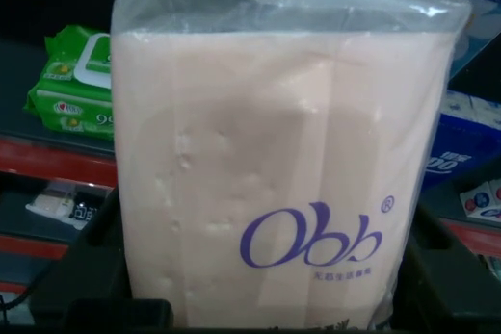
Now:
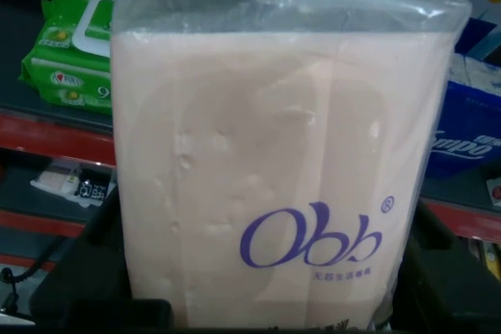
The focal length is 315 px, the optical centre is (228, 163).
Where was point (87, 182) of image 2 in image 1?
[81, 204]
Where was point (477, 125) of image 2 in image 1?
[441, 143]
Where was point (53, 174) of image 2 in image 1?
[48, 198]
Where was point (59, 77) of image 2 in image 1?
[61, 106]
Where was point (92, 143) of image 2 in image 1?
[88, 166]
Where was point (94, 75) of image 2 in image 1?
[94, 104]
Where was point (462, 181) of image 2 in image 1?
[437, 195]
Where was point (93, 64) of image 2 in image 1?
[93, 94]
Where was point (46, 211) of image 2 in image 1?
[41, 234]
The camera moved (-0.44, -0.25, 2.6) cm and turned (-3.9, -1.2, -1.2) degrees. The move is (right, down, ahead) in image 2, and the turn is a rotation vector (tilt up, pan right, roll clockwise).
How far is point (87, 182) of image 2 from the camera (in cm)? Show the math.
In image 1: (81, 204)
Lens distortion: small
Without the rotation = (81, 204) rotated by (3.9, 1.2, 1.2) degrees = (89, 179)
Parallax in y = 179 - 182 = -3 px, too small to triangulate
Depth ≈ 67.0 cm
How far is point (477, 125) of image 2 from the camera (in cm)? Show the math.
In image 1: (441, 143)
Lens distortion: small
Without the rotation = (441, 143) rotated by (3.9, 1.2, 1.2) degrees = (453, 126)
Parallax in x = 453 - 477 = -24 px
Pixels from centre = 453 - 228 = 225 px
Depth = (focal length * move right - pixels from centre * move ahead) / parallax = (315 * (-0.44) - 225 * 2.6) / (-24) = (-138.6 - 585) / (-24) = -723.6 / (-24) = 30.2 cm
